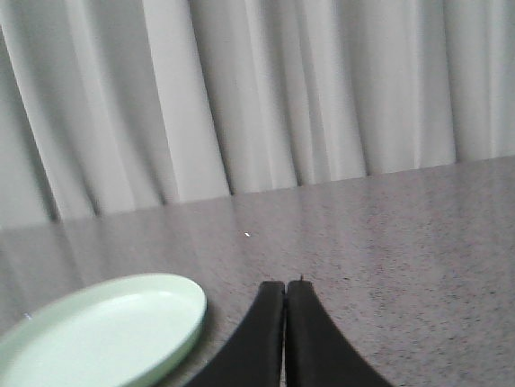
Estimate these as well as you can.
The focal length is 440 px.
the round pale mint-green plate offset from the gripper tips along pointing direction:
21.2 cm
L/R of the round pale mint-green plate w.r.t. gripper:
left
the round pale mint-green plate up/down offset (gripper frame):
down: 18.3 cm
